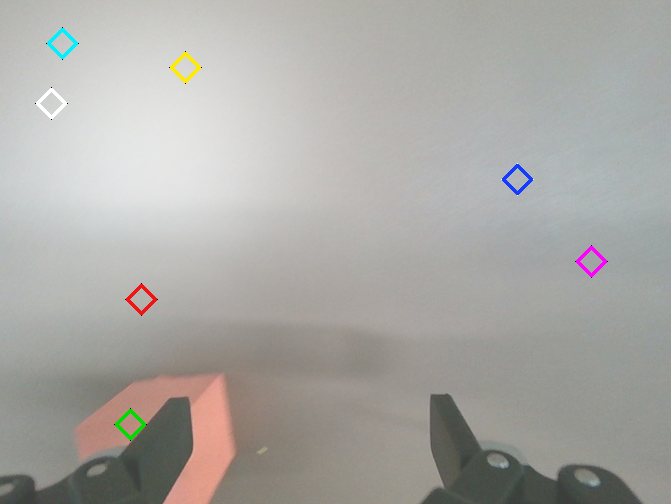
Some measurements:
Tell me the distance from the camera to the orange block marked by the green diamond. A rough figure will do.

9 inches.

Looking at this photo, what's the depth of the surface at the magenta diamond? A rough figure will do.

10 inches.

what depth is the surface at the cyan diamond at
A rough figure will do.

10 inches.

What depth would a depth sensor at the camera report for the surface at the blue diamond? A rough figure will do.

10 inches.

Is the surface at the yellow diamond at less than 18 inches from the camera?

Yes.

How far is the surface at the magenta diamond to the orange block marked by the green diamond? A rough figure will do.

11 inches.

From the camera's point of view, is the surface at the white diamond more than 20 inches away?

No.

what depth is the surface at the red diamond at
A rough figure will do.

11 inches.

